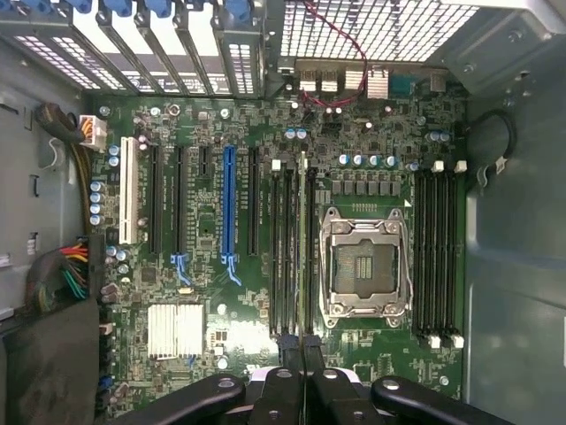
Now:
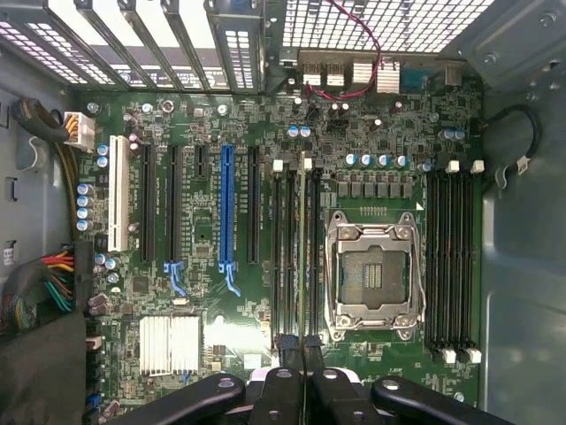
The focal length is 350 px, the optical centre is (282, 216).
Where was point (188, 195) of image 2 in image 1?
[193, 192]
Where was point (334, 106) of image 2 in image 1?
[328, 110]
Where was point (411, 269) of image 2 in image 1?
[400, 261]
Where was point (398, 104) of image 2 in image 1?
[387, 109]
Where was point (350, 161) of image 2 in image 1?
[343, 161]
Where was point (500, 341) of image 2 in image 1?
[482, 328]
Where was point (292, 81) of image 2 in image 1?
[289, 87]
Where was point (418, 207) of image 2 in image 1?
[406, 204]
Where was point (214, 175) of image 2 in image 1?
[217, 174]
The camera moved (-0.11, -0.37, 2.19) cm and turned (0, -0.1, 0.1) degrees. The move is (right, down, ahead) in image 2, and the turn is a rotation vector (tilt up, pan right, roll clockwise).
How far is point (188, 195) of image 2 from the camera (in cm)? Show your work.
Same point in image 1: (193, 192)
Lens distortion: small
With the camera's turn undone = (193, 192) rotated by (0, 0.1, -0.1) degrees = (194, 192)
Shift in x = 194 − 188 = 6 px, too small to triangulate
Depth by eye ≈ 27.2 cm
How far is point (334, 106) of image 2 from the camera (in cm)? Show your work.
Same point in image 1: (328, 110)
Lens distortion: small
With the camera's turn undone = (328, 110) rotated by (0, 0.1, -0.1) degrees = (328, 110)
Shift in x = 328 − 334 = -6 px, too small to triangulate
Depth by eye ≈ 26.7 cm
